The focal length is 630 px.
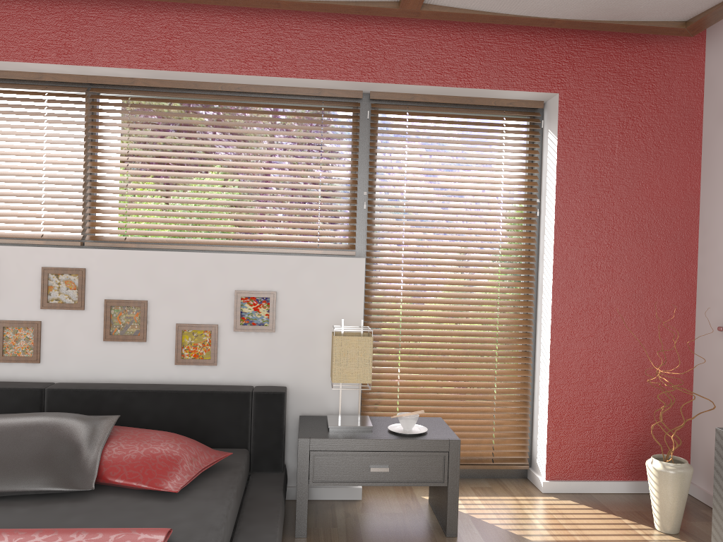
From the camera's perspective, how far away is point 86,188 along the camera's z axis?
10.8ft

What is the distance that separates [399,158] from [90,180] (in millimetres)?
1647

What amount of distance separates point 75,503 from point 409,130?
7.86 ft

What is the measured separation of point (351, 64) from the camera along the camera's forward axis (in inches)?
126

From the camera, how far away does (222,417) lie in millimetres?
2872

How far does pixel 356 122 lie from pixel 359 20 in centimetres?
51

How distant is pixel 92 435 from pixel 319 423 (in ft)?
3.21

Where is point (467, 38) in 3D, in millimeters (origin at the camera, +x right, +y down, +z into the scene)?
(550, -1205, 3242)

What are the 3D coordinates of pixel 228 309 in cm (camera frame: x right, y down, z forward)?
(-65, 19, 306)

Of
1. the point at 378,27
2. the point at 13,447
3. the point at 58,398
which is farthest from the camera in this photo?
the point at 378,27

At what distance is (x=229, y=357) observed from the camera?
306 cm

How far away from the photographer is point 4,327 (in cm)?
297

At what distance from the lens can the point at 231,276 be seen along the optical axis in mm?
3053

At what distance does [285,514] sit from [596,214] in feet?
7.14

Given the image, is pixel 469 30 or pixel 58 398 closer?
pixel 58 398

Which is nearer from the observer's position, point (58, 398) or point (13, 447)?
point (13, 447)

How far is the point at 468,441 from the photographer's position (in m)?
3.45

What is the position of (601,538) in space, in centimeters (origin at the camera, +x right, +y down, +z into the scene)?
(106, 117, 275)

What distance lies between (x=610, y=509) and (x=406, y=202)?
6.12 feet

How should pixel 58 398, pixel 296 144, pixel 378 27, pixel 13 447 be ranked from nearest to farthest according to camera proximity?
pixel 13 447, pixel 58 398, pixel 378 27, pixel 296 144

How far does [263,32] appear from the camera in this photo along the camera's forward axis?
10.3ft

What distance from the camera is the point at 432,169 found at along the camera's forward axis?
11.4 ft

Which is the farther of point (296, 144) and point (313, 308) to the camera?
point (296, 144)
